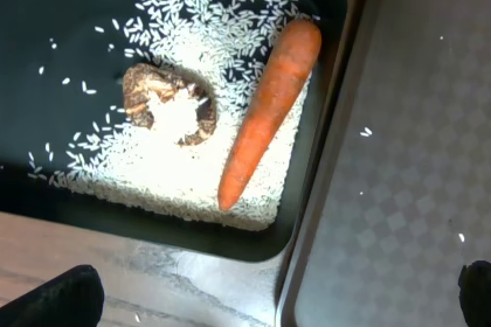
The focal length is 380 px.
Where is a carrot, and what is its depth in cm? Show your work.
Location: (296, 49)
Edge pixels: (227, 209), (308, 21)
Apparent size = √((308 - 227)² + (209 - 21)²) = 205 px
Real size ≈ 13.1 cm
Depth = focal length × real size / apparent size = 380 × 13.1 / 205 = 24.3 cm
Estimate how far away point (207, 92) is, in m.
0.257
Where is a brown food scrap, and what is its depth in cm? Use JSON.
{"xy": [147, 79], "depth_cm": 23.4}
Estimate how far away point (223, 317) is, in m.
0.279
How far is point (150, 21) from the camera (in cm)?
25.3
